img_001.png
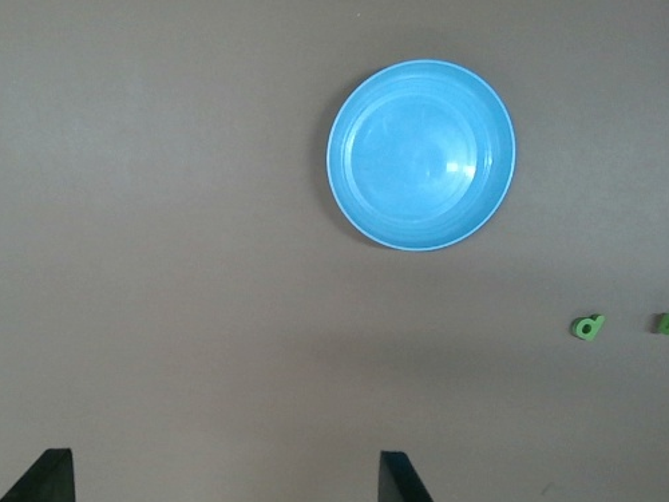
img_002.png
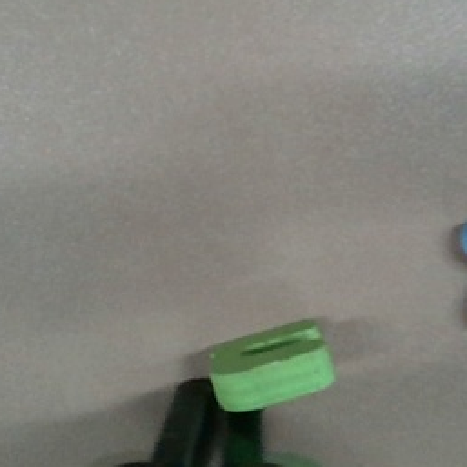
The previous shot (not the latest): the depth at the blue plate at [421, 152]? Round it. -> Around 57 cm.
